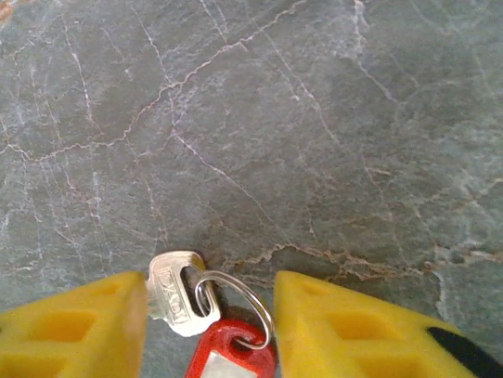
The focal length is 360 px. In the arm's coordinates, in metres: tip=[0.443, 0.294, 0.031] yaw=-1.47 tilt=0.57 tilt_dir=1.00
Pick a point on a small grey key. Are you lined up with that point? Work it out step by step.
Small grey key: at (170, 304)
Where the gripper would land: (224, 275)
Offset right in the image ≈ -0.016 m
Offset up in the image ≈ -0.011 m
Image right, in the arm's axes = (cos(yaw), sin(yaw)) = (cos(-1.47), sin(-1.47)) = (0.101, -0.995)
Image up, in the arm's axes = (-sin(yaw), cos(yaw)) = (0.995, 0.101)
Move = offset right × image right + offset up × image up = -0.016 × (0.101, -0.995) + (-0.011) × (0.995, 0.101) = (-0.013, 0.015) m
New position = tip + move = (0.443, 0.294) + (-0.013, 0.015) = (0.430, 0.309) m
Distance to move = √((-0.013)² + 0.015²) = 0.01985 m
Lined up (within 0.02 m)? 0.01985 < 0.02, so yes
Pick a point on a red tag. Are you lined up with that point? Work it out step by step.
Red tag: at (219, 357)
Where the gripper would land: (224, 275)
Offset right in the image ≈ 0.000 m
Offset up in the image ≈ -0.023 m
Image right, in the arm's axes = (cos(yaw), sin(yaw)) = (cos(-1.47), sin(-1.47)) = (0.101, -0.995)
Image up, in the arm's axes = (-sin(yaw), cos(yaw)) = (0.995, 0.101)
Move = offset right × image right + offset up × image up = 0.000 × (0.101, -0.995) + (-0.023) × (0.995, 0.101) = (-0.023, -0.002) m
New position = tip + move = (0.443, 0.294) + (-0.023, -0.002) = (0.420, 0.292) m
Distance to move = √((-0.023)² + (-0.002)²) = 0.023 m
Lined up (within 0.02 m)? 0.023 ≥ 0.02, so no
